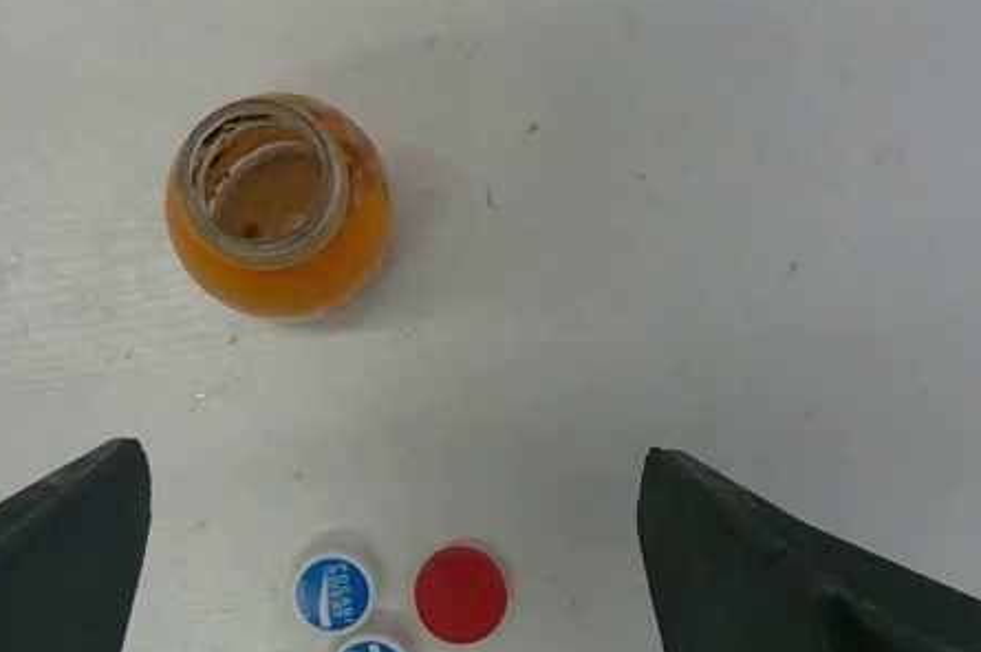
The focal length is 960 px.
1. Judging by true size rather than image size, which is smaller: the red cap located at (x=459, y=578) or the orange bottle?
the red cap
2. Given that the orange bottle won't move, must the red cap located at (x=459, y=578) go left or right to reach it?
left
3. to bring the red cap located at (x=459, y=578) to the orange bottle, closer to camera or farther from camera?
closer
